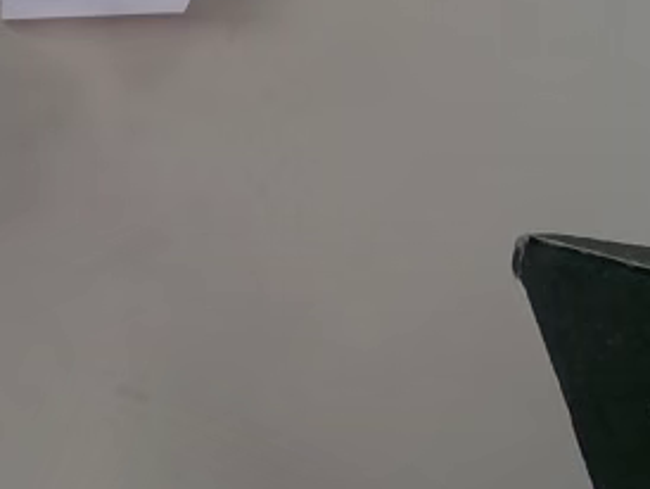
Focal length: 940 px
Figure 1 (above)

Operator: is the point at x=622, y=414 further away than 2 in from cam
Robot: yep
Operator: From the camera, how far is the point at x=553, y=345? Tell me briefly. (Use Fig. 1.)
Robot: About 4.0 in.
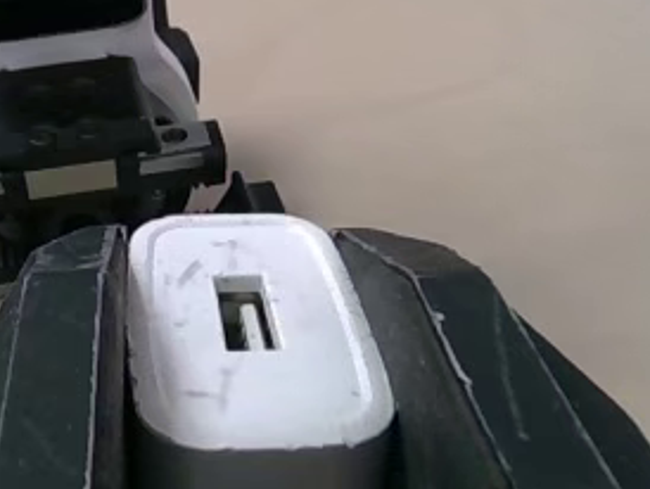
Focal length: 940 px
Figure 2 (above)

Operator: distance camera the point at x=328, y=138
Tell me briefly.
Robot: Close to 14.1 in.
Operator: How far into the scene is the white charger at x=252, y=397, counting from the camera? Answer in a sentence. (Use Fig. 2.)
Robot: I'd say 3.1 in.
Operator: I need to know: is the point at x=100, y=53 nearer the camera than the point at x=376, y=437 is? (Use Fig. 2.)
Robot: nope
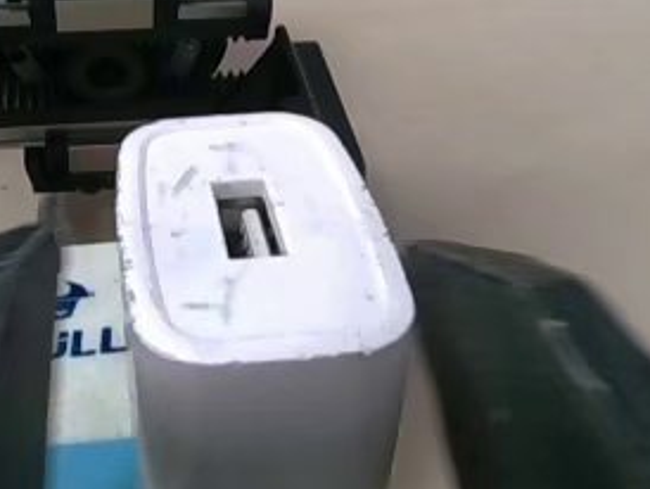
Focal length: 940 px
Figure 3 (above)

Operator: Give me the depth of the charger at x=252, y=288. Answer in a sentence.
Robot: It's 3.3 in away.
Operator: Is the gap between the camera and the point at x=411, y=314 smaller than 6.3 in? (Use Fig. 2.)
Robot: yep
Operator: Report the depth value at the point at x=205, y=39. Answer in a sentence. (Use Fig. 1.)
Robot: It's roughly 8.9 in from the lens.
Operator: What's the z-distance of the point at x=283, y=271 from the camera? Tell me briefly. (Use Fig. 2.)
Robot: 3.7 in or so.
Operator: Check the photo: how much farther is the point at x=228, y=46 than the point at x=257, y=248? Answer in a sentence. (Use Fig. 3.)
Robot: It's 3.8 in deeper.
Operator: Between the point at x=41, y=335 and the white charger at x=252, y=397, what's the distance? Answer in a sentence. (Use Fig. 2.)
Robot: The distance is about 0.7 in.
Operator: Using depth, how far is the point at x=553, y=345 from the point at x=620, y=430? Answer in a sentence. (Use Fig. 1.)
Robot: They're about 0.6 in apart.
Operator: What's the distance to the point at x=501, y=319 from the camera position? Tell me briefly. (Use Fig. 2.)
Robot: Estimated at 3.1 in.
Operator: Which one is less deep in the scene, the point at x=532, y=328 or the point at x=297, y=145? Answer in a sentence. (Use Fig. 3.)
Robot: The point at x=532, y=328 is the nearer one.
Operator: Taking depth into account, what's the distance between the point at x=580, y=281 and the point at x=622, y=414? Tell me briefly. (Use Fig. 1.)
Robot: Approximately 0.5 in.
